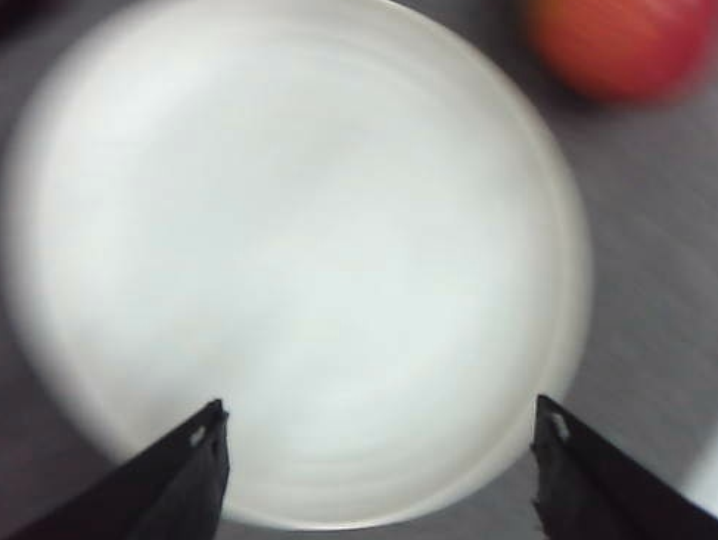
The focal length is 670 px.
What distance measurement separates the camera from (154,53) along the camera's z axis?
259 millimetres

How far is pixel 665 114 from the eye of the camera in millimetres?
306

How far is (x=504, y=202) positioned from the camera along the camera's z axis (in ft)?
0.928

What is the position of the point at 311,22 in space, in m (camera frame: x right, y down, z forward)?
(-0.019, -0.100, 0.270)

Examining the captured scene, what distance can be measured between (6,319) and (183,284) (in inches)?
2.50

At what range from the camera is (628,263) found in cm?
28.9

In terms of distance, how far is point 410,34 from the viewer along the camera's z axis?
0.905 ft

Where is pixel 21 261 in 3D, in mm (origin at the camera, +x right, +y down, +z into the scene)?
(-123, -3, 251)

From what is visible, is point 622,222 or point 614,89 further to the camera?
point 622,222

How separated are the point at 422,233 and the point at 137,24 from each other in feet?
0.440

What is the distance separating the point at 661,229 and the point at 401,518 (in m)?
0.168

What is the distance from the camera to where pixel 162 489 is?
9.3cm

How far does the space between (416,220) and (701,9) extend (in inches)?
5.18

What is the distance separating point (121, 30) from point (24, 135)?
2.26 inches

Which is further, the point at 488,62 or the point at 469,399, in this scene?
the point at 488,62

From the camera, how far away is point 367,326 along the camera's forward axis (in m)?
0.262

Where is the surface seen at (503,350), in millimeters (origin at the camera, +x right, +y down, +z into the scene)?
(58, 32, 266)

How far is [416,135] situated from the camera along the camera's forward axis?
0.281 metres

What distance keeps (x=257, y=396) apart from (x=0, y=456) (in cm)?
9.0

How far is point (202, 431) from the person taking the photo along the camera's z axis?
0.112m

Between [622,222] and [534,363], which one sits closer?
[534,363]
